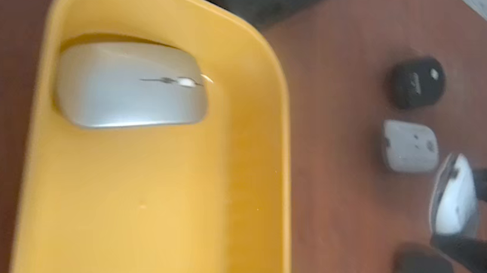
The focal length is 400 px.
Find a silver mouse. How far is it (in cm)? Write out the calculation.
Position in the image: (132, 84)
Opposite edges: (129, 41), (132, 127)
Size in pixels = √((132 - 129)² + (127 - 41)²) = 86 px
Physical size ≈ 5.6 cm
Distance from the camera = focal length × physical size / size in pixels = 400 × 5.6 / 86 = 26.0 cm
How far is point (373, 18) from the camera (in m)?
0.512
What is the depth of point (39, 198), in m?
0.245
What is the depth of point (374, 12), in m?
0.517
